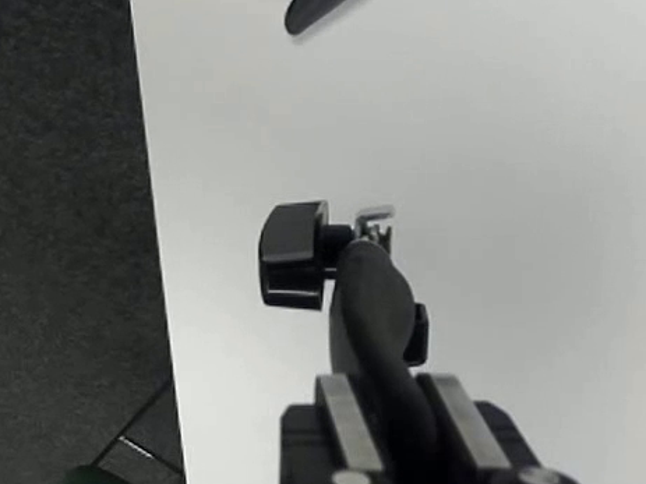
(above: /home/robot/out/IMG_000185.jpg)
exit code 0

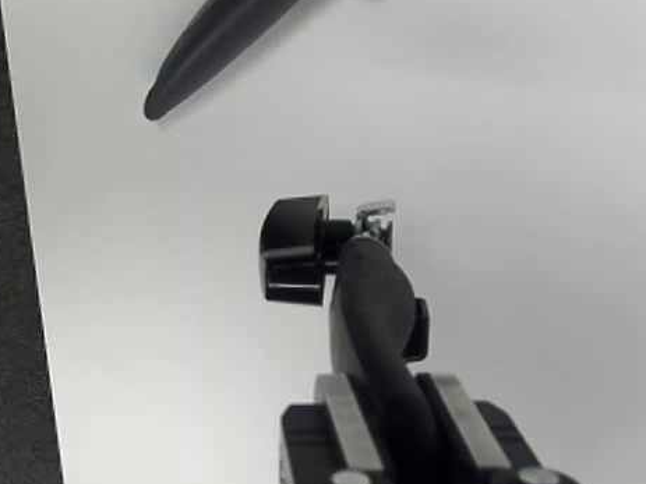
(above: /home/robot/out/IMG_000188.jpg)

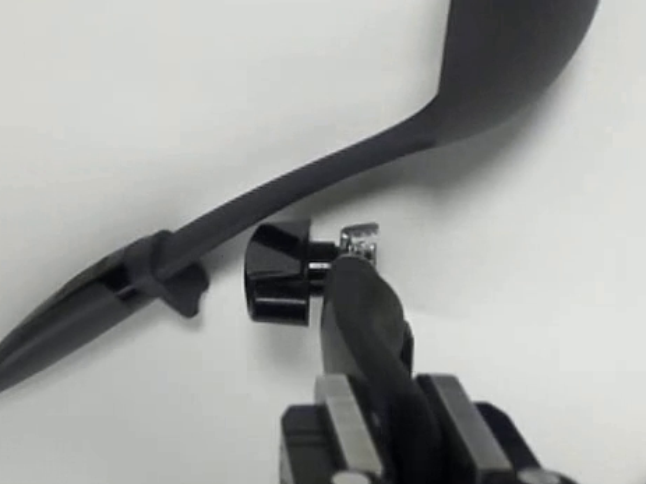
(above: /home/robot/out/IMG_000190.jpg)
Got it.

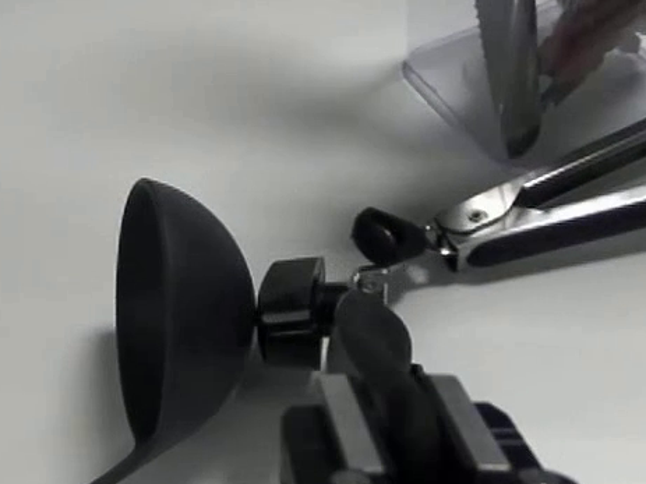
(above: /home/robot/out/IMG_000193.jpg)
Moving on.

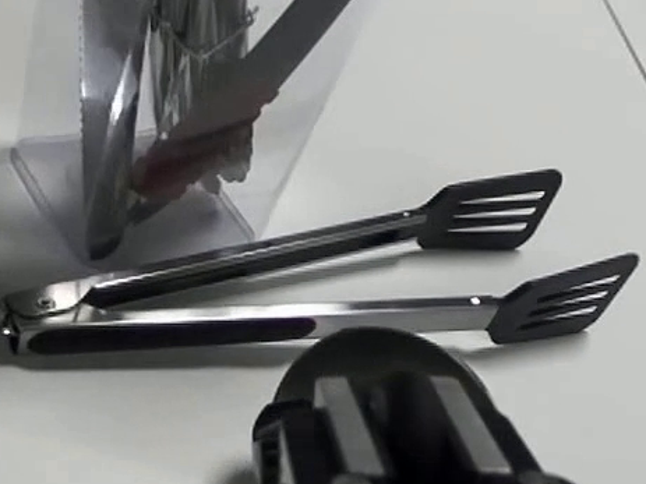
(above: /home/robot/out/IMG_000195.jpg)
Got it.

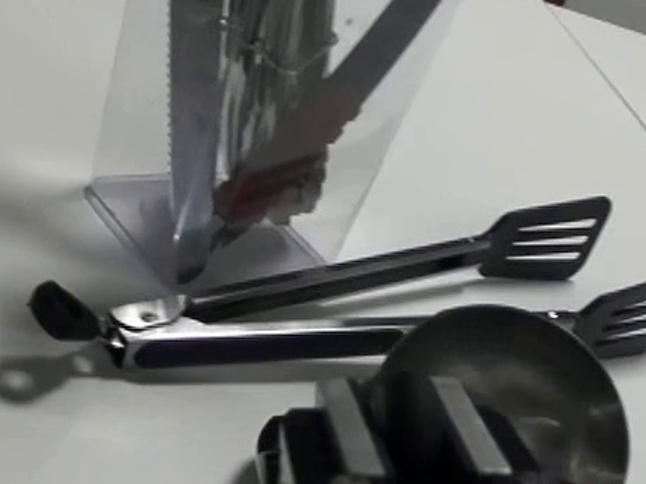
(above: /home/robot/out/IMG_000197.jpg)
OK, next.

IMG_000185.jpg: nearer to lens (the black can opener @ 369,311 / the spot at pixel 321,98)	The black can opener @ 369,311
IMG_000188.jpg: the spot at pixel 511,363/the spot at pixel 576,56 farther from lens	The spot at pixel 511,363
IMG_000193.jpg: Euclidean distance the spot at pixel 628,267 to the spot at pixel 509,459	24.3 cm
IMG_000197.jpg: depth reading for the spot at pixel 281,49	37.5 cm
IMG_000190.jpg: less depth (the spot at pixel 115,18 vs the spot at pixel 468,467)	The spot at pixel 468,467
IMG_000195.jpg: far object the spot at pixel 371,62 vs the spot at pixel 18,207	The spot at pixel 371,62
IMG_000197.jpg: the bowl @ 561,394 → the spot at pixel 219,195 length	15.8 cm
